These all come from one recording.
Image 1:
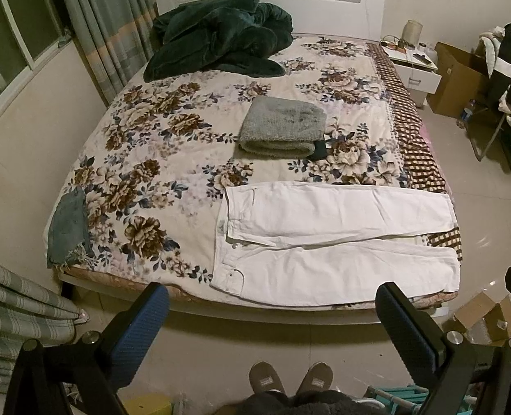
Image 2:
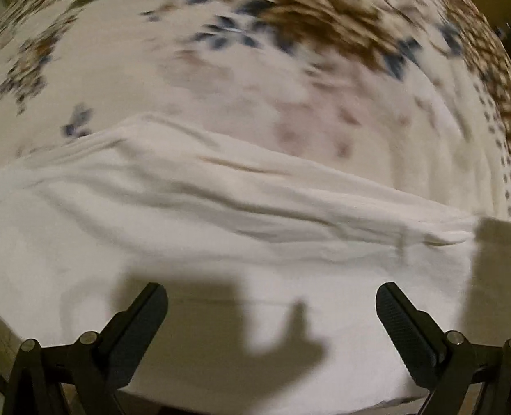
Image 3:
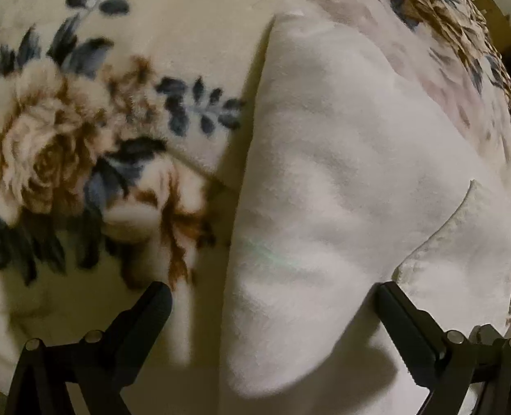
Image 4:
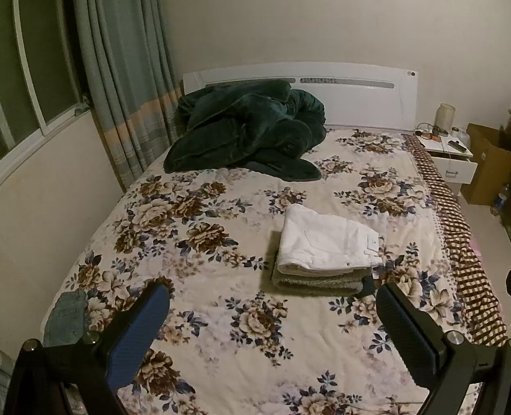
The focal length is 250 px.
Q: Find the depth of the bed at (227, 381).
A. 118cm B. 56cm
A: B
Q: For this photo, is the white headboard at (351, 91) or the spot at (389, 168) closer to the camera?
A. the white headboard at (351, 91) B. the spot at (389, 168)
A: B
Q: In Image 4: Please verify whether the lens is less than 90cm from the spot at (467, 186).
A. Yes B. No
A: B
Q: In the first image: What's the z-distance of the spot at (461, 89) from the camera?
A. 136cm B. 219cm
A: A
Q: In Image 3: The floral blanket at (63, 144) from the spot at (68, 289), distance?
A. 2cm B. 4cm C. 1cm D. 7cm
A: D
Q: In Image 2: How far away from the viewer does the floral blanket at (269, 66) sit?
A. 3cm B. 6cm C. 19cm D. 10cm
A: C
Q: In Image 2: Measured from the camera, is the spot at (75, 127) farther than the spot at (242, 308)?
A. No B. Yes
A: B
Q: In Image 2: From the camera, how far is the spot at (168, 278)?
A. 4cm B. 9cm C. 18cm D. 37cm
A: C
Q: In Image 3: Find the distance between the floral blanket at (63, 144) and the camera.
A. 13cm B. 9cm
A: B
